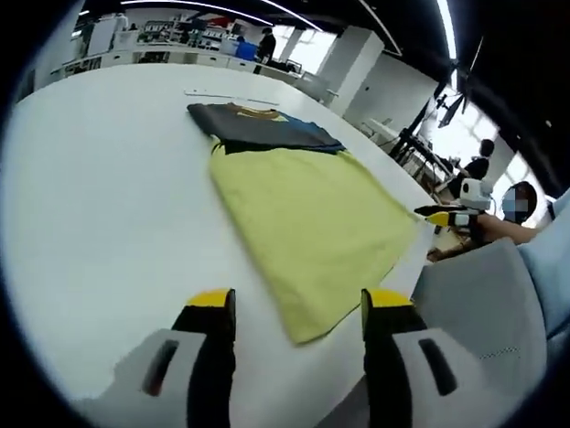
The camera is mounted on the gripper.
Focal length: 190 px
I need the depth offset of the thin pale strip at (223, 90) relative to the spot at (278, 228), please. 10.6 inches.
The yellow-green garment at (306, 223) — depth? 8.4 inches.
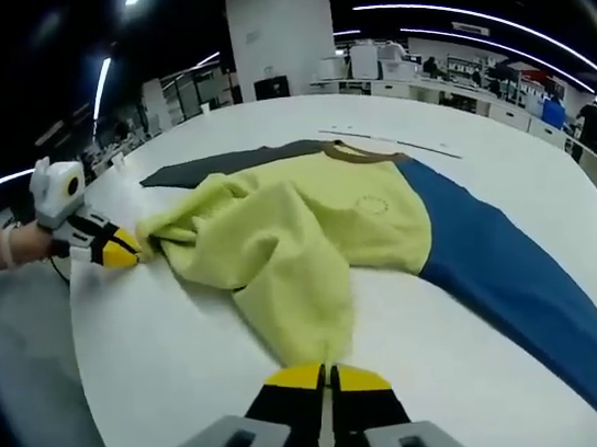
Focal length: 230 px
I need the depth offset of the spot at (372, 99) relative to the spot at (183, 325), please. 25.6 inches.
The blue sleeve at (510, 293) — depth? 4.4 inches.
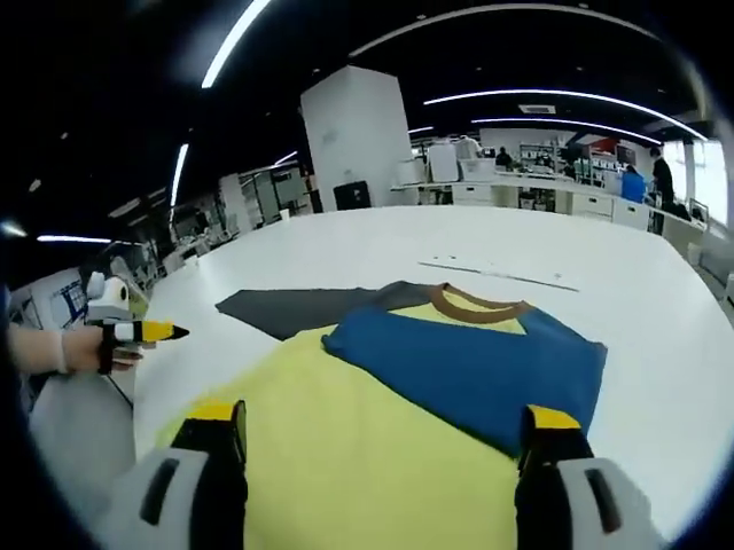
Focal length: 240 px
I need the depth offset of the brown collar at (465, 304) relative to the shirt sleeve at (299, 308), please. -3.3 inches.
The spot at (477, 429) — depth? 5.8 inches.
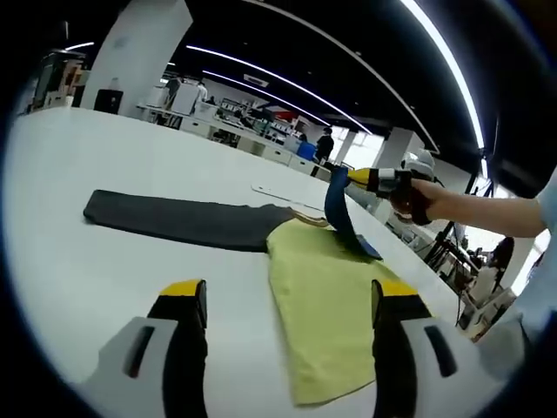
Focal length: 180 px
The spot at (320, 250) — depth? 14.4 inches.
